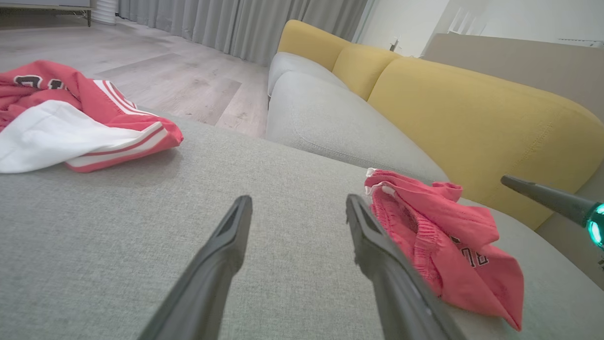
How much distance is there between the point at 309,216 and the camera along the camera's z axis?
0.872 ft

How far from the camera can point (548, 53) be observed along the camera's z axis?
93.6cm

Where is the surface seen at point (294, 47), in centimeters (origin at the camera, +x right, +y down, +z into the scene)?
(-7.5, -131.7, 263.8)

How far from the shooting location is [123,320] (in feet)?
0.436

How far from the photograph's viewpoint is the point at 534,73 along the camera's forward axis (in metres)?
0.966

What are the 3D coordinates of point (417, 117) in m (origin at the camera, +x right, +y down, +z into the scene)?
(0.518, -0.237, 1.097)

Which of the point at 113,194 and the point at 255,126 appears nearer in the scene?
the point at 113,194

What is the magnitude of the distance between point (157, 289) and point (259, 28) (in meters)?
3.732

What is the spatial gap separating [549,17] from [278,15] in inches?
112.64

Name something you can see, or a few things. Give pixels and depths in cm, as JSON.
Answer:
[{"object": "yellow backrest", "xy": [475, 108], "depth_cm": 81.7}]

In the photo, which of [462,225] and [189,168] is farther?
[189,168]

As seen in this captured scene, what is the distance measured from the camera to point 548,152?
0.624 m

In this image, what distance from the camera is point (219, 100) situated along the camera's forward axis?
164.2 centimetres

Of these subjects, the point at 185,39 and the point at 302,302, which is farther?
the point at 185,39

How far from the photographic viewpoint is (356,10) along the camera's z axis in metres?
3.273

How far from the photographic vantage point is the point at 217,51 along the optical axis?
10.408ft

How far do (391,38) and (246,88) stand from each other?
1.409 meters

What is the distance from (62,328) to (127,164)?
15.9 cm
